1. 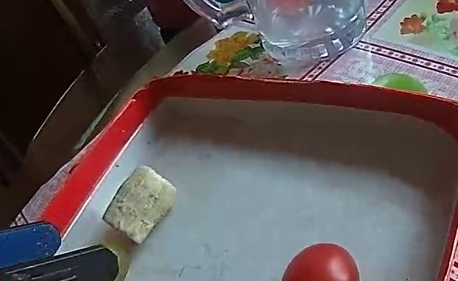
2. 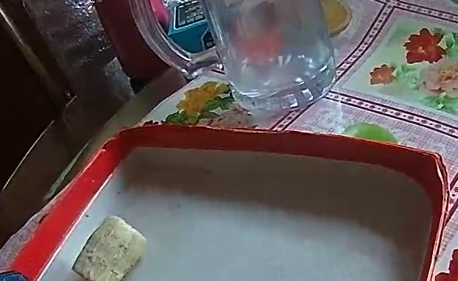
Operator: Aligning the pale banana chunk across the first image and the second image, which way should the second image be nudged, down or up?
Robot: up
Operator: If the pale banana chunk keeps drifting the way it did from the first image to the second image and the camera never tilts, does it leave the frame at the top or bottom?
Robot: bottom
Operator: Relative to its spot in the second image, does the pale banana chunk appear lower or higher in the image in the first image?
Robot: higher
